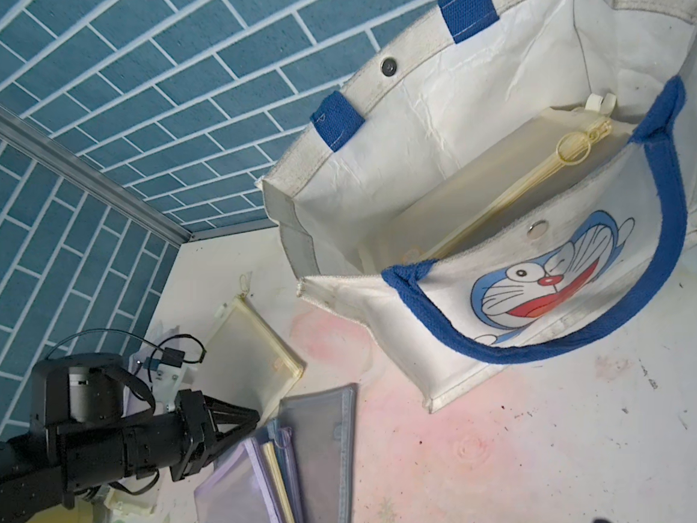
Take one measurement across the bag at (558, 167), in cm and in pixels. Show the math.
Physical size ≈ 27.6 cm
Opposite edges: (425, 15), (661, 284)
Size in pixels = √((661 - 425)² + (284 - 15)²) = 358 px
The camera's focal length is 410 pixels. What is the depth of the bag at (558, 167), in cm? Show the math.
Distance from the camera = focal length · physical size / size in pixels = 410 · 27.6 / 358 = 31.6 cm
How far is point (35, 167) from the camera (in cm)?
67.2
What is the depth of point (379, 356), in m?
0.52
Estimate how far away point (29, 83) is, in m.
0.56
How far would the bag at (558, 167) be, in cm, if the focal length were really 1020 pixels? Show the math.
Distance from the camera = focal length · physical size / size in pixels = 1020 · 27.6 / 358 = 78.6 cm
